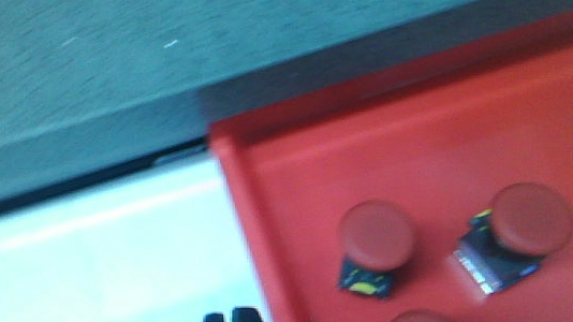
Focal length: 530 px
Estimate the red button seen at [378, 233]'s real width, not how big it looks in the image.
That'd be about 35 mm.
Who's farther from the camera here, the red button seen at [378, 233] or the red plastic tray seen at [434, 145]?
I'd go with the red plastic tray.
